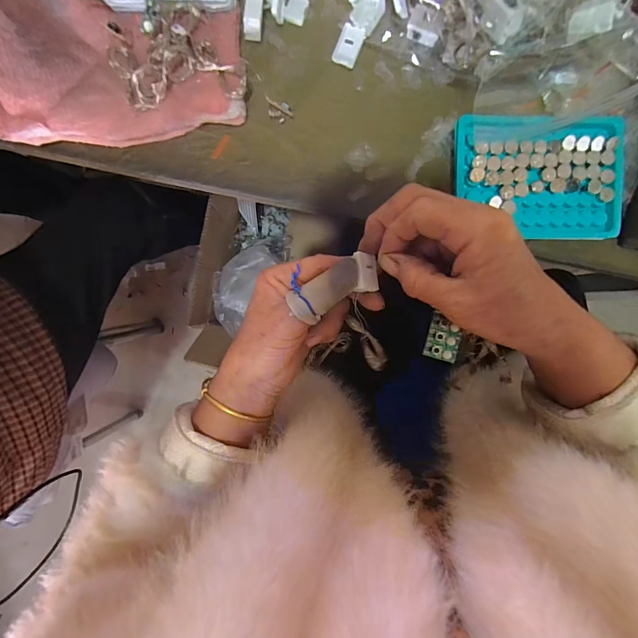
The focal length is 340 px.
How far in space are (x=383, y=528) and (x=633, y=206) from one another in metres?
0.33

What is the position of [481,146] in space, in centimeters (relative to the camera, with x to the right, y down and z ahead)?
(12.9, -13.7, 27.2)

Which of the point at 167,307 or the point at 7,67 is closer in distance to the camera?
the point at 7,67

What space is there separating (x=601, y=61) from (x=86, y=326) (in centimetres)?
63.3

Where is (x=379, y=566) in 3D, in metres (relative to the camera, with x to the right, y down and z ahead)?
(0.033, 0.137, 0.189)

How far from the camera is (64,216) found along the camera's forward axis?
0.50m

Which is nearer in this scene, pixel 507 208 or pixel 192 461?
pixel 192 461

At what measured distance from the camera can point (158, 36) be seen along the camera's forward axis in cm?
25.1

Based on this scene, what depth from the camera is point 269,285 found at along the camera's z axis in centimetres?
25.4

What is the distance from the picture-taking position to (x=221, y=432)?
0.25 m

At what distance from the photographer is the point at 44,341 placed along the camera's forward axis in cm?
43.7

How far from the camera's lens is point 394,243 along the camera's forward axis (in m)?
0.22

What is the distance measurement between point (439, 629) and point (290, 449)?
12.1cm

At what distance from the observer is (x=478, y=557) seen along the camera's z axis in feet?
0.66

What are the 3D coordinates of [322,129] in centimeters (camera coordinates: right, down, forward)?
(0.3, -15.8, 28.5)

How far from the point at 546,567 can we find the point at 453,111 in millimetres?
324

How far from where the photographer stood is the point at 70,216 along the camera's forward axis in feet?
1.64

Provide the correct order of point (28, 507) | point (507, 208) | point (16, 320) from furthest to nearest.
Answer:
point (28, 507)
point (16, 320)
point (507, 208)

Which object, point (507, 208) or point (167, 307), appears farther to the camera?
point (167, 307)

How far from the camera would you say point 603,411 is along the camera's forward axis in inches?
8.13

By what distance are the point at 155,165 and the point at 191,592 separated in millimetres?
293

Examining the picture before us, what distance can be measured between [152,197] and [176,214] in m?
0.06

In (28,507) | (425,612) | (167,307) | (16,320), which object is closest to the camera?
(425,612)
